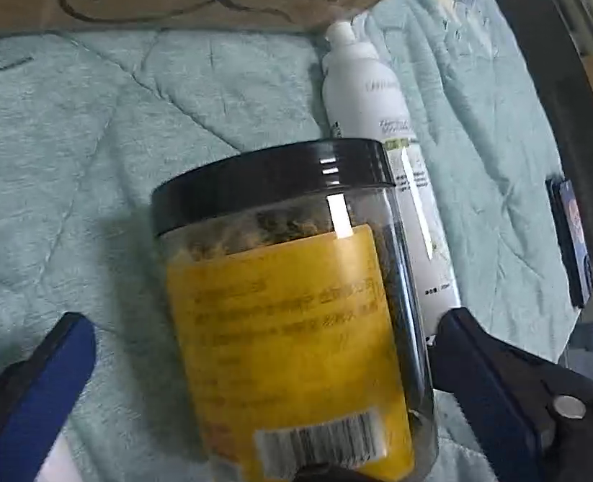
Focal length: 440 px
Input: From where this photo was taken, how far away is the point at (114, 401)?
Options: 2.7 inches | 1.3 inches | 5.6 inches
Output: 5.6 inches
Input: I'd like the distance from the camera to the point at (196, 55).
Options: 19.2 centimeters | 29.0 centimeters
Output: 19.2 centimeters
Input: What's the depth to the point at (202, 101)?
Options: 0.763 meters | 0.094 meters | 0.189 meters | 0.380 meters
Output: 0.189 meters
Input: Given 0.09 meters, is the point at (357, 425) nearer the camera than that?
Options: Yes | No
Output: No
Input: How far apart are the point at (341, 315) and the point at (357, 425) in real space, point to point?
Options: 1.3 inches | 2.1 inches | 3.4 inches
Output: 1.3 inches
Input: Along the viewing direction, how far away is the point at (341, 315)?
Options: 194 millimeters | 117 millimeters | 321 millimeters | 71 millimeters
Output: 117 millimeters
